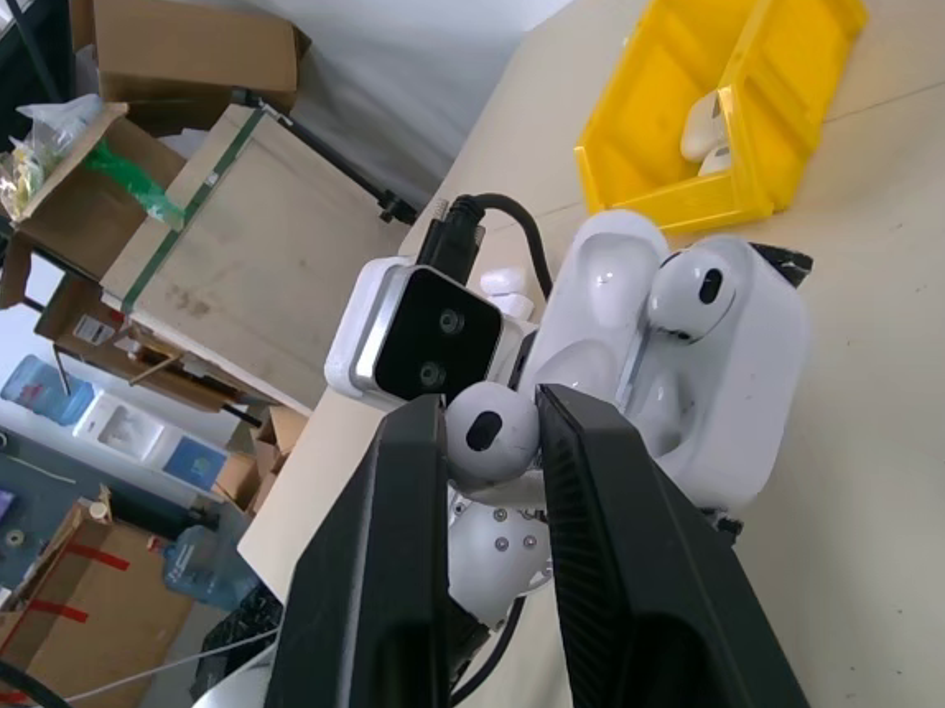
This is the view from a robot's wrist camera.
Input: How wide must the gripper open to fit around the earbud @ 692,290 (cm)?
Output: 1.5 centimetres
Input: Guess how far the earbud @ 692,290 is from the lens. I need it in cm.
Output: 12.2 centimetres
